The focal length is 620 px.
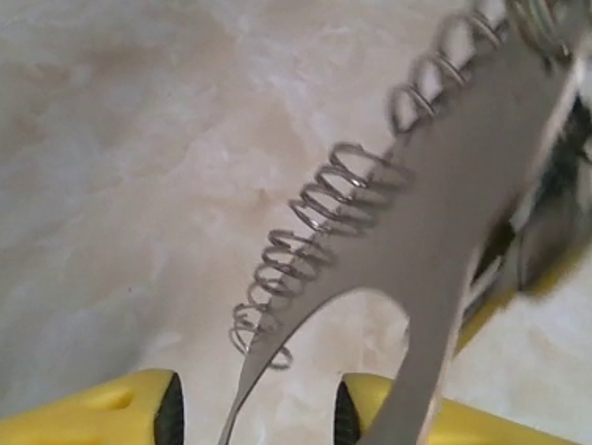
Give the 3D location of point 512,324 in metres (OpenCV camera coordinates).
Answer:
(0.095, 0.045, 0.283)

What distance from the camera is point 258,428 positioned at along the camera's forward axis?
24.1 cm

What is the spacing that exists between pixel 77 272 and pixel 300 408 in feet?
0.365

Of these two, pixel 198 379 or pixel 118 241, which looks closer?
pixel 198 379

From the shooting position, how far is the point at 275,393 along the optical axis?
25.0 centimetres

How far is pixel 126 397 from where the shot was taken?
0.083 metres

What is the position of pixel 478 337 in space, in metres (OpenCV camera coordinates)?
(0.078, 0.049, 0.277)

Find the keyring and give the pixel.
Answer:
(470, 187)

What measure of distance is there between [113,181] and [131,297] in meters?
0.065

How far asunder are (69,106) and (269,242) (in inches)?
5.30

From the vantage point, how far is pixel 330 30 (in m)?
0.388

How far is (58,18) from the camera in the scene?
1.186 feet

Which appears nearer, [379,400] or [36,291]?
[379,400]

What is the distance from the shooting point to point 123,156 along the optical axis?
30.7 centimetres

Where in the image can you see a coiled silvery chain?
(336, 211)

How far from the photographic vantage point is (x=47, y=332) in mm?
250

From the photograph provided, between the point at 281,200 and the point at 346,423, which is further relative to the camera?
the point at 281,200

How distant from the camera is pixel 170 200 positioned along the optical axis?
29.6 cm

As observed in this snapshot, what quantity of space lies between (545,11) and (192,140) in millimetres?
270
